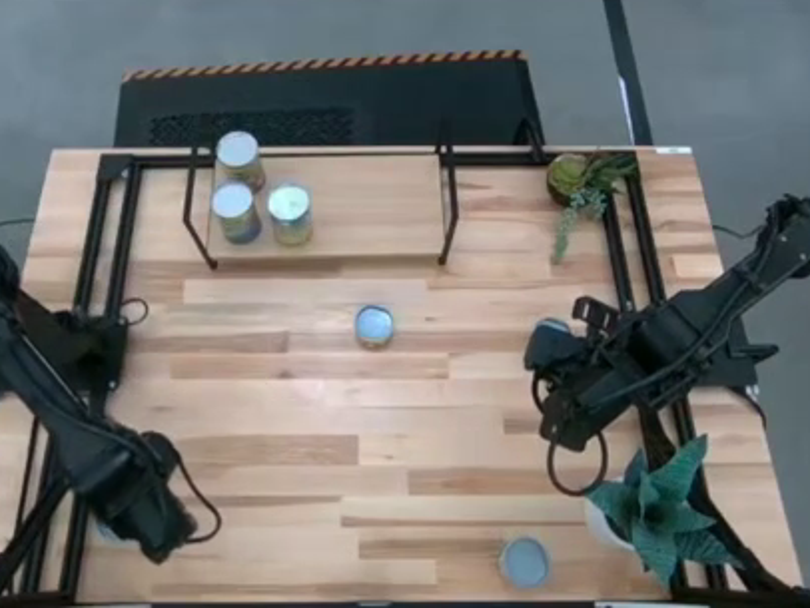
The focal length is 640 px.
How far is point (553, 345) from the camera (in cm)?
71.8
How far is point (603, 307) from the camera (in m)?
0.769
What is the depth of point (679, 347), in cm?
57.9
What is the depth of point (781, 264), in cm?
61.5
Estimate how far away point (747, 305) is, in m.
0.600
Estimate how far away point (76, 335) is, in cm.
88.9
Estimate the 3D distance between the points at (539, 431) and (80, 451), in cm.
49.7
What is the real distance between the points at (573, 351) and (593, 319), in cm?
6.9
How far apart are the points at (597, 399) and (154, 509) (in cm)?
47.8
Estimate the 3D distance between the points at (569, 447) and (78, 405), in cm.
53.6
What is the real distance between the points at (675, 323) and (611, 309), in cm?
18.6
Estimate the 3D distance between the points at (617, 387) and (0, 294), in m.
0.624
